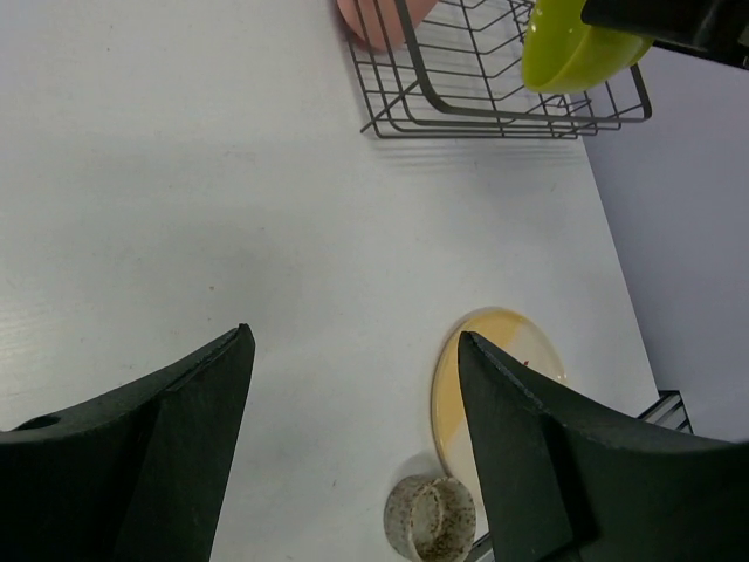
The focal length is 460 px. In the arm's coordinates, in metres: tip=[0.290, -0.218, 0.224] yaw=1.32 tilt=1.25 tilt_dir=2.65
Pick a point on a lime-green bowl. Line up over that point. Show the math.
Lime-green bowl: pixel (570, 55)
Spot straight below the gripper: (189, 381)
Offset right in the image ≈ 0.158 m
Offset up in the image ≈ 0.201 m
Image right, in the arm's axes = (cos(yaw), sin(yaw)) = (cos(1.32), sin(1.32)) = (0.248, 0.969)
Image up, in the arm's axes = (-sin(yaw), cos(yaw)) = (-0.969, 0.248)
Move = offset right × image right + offset up × image up = 0.158 × (0.248, 0.969) + 0.201 × (-0.969, 0.248) = (-0.156, 0.203) m
Target = tip + move = (0.290, -0.218) + (-0.156, 0.203) = (0.134, -0.015) m
Distance to move = √((-0.156)² + 0.203²) = 0.256 m
Lined up already (within 0.02 m)? 0.256 ≥ 0.02, so no
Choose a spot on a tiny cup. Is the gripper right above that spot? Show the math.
Tiny cup: pixel (430, 512)
Spot straight below the gripper: (189, 381)
Offset right in the image ≈ 0.214 m
Offset up in the image ≈ -0.100 m
Image right, in the arm's axes = (cos(yaw), sin(yaw)) = (cos(1.32), sin(1.32)) = (0.248, 0.969)
Image up, in the arm's axes = (-sin(yaw), cos(yaw)) = (-0.969, 0.248)
Move = offset right × image right + offset up × image up = 0.214 × (0.248, 0.969) + (-0.100) × (-0.969, 0.248) = (0.150, 0.183) m
Target = tip + move = (0.290, -0.218) + (0.150, 0.183) = (0.440, -0.035) m
Distance to move = √(0.150² + 0.183²) = 0.237 m
Lined up (within 0.02 m)? 0.237 ≥ 0.02, so no
